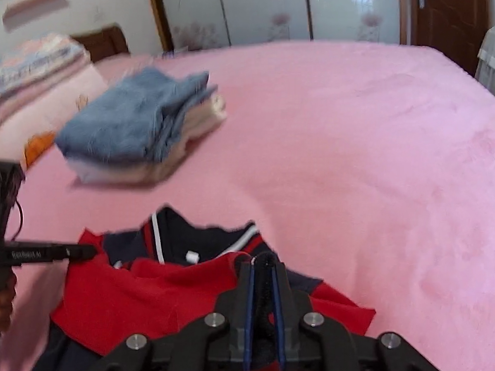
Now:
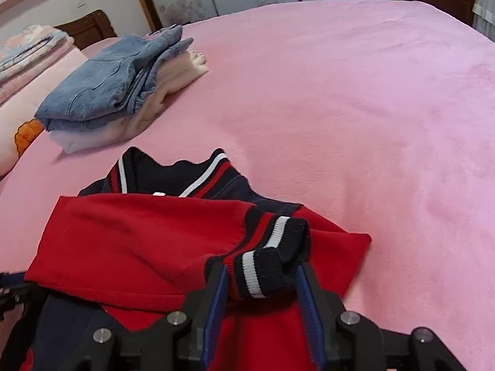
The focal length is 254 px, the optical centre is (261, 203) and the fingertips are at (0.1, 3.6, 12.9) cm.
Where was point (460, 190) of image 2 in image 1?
[448, 271]
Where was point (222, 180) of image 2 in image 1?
[254, 251]
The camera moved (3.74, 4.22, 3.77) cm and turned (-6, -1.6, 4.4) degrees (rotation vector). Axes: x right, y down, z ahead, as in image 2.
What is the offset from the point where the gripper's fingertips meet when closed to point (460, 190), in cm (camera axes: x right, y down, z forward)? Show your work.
Same point in image 1: (448, 271)
Lens distortion: too large to triangulate
Estimated depth ≈ 15.9 cm
Right of the camera ≈ 16.1 cm
Down from the camera ≈ -1.1 cm
From the fingertips = (right, down, depth) - fingertips = (16.1, -1.1, 15.9) - (0.1, 3.6, 12.9) = (16.0, -4.7, 3.0) cm
Between the fingers? no
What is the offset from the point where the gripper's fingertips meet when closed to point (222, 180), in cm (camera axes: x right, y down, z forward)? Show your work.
Same point in image 1: (254, 251)
Lens distortion: small
Without the rotation = (254, 251) rotated by (6, 1.6, -4.4) degrees = (264, 224)
Shift in y = 224 - 180 = 44 px
Pixels from centre = 224 - 203 = 21 px
Depth = (focal length · move down - pixels from centre · move ahead) / shift = (254 · 4.22 - 21 · 3.77) / 44 = (1071.88 - 79.17) / 44 = 992.71 / 44 = 22.6 cm
Right of the camera = (x - centre x) · depth / focal length = (222 - 261) · 22.6 / 254 = -3.5 cm
Down from the camera = (y - centre y) · depth / focal length = (180 - 203) · 22.6 / 254 = -2.0 cm
From the fingertips = (right, down, depth) - fingertips = (-3.5, -2.0, 22.6) - (0.1, 3.6, 12.9) = (-3.6, -5.6, 9.7) cm
Between the fingers? no
